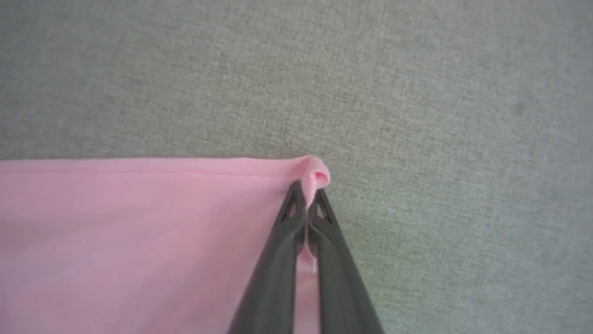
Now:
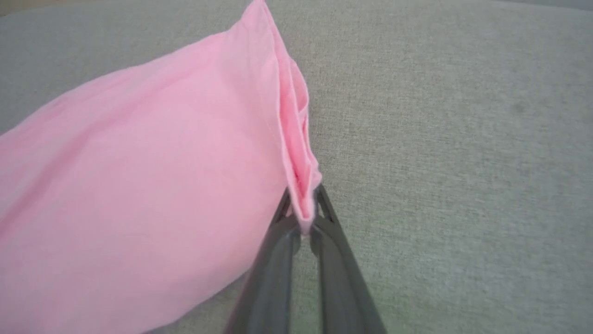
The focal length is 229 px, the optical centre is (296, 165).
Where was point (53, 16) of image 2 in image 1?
out of view
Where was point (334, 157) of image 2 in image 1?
[192, 104]
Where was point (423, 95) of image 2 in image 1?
[335, 23]
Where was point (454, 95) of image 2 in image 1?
[375, 29]
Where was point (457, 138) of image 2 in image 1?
[360, 96]
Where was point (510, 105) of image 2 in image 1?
[441, 56]
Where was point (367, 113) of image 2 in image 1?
[250, 41]
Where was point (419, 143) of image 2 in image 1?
[311, 96]
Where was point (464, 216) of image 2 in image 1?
[341, 197]
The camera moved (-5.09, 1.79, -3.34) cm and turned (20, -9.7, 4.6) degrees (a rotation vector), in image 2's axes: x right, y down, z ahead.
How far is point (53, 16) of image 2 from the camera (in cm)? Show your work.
In image 1: out of view, so can't triangulate
Estimated depth ≈ 24.7 cm
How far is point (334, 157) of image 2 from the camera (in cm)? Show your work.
In image 1: (192, 104)
Lens distortion: small
Without the rotation = (192, 104) rotated by (-20, 9.7, -4.6) degrees = (237, 193)
Parallax in x = 237 - 334 = -97 px
Pixels from centre = 237 - 296 = -59 px
Depth = (focal length * move right - pixels from centre * move ahead) / parallax = (229 * (-5.09) - (-59) * (-3.34)) / (-97) = (-1165.61 - 197.06) / (-97) = -1362.67 / (-97) = 14.0 cm
